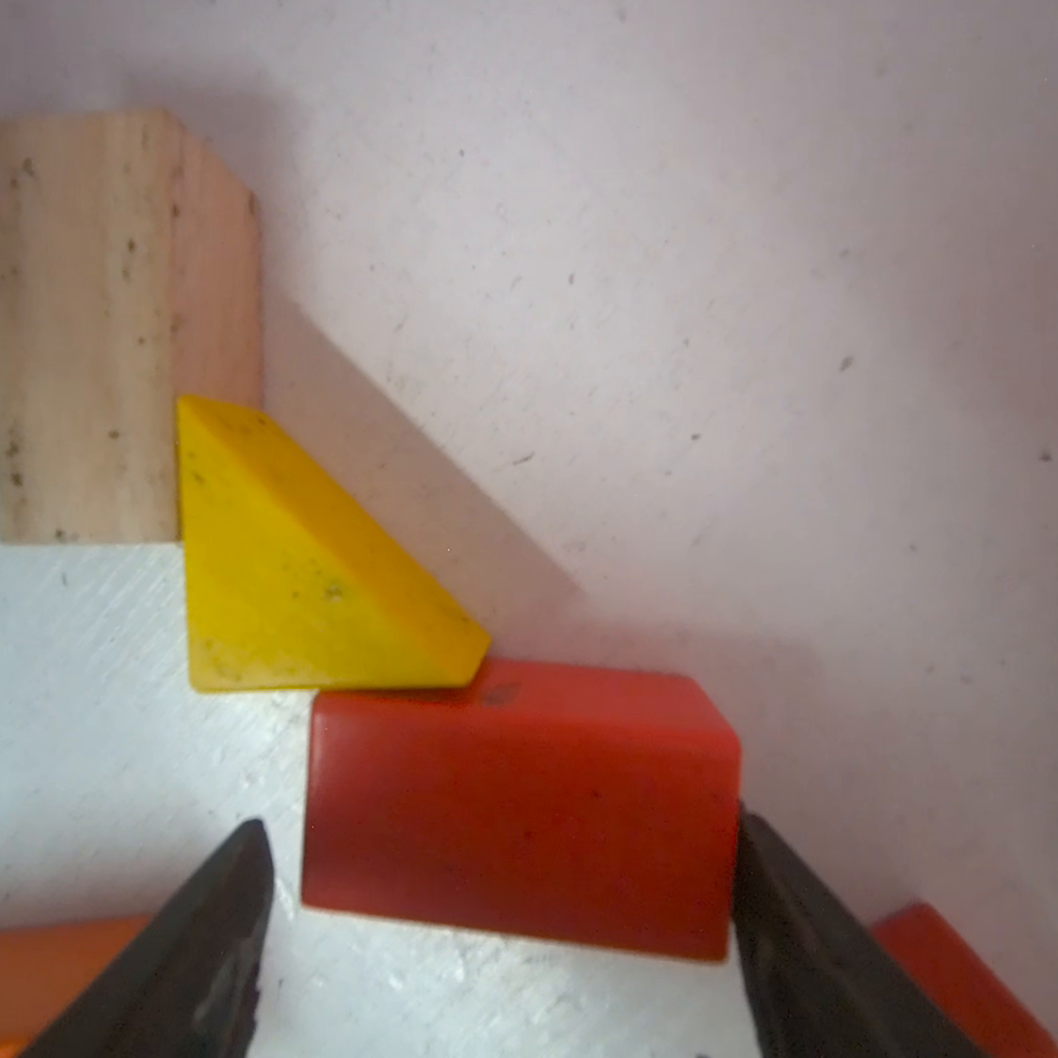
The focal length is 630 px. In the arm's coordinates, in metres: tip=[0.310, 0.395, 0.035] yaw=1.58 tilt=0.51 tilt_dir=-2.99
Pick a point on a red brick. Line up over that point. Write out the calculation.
Red brick: pixel (522, 809)
Spot straight below the gripper: (514, 854)
Error right in the picture ~ 0.002 m
Error up in the picture ~ 0.009 m
Picture right, in the arm's axes = (cos(yaw), sin(yaw)) = (cos(1.58), sin(1.58)) = (-0.009, 1.000)
Picture up, in the arm's axes = (-sin(yaw), cos(yaw)) = (-1.000, -0.009)
Move = error right * picture right + error up * picture up = 0.002 * (-0.009, 1.000) + 0.009 * (-1.000, -0.009) = (-0.009, 0.002) m
Goal = tip + move = (0.310, 0.395) + (-0.009, 0.002) = (0.301, 0.397) m
Length of the move = sqrt((-0.009)**2 + 0.002**2) = 0.009 m
Lined up already (within 0.02 m)? 0.009 < 0.02, so yes
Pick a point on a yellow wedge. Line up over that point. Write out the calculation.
Yellow wedge: pixel (297, 574)
Spot straight below the gripper: (514, 854)
Error right in the picture ~ -0.031 m
Error up in the picture ~ 0.039 m
Picture right, in the arm's axes = (cos(yaw), sin(yaw)) = (cos(1.58), sin(1.58)) = (-0.009, 1.000)
Picture up, in the arm's axes = (-sin(yaw), cos(yaw)) = (-1.000, -0.009)
Move = error right * picture right + error up * picture up = -0.031 * (-0.009, 1.000) + 0.039 * (-1.000, -0.009) = (-0.039, -0.031) m
Goal = tip + move = (0.310, 0.395) + (-0.039, -0.031) = (0.271, 0.364) m
Length of the move = sqrt((-0.039)**2 + (-0.031)**2) = 0.050 m
Lined up already (within 0.02 m)? 0.050 >= 0.02, so no
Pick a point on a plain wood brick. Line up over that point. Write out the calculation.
Plain wood brick: pixel (82, 330)
Spot straight below the gripper: (514, 854)
Error right in the picture ~ -0.062 m
Error up in the picture ~ 0.072 m
Picture right, in the arm's axes = (cos(yaw), sin(yaw)) = (cos(1.58), sin(1.58)) = (-0.009, 1.000)
Picture up, in the arm's axes = (-sin(yaw), cos(yaw)) = (-1.000, -0.009)
Move = error right * picture right + error up * picture up = -0.062 * (-0.009, 1.000) + 0.072 * (-1.000, -0.009) = (-0.071, -0.063) m
Goal = tip + move = (0.310, 0.395) + (-0.071, -0.063) = (0.239, 0.332) m
Length of the move = sqrt((-0.071)**2 + (-0.063)**2) = 0.095 m
Lined up already (within 0.02 m)? 0.095 >= 0.02, so no
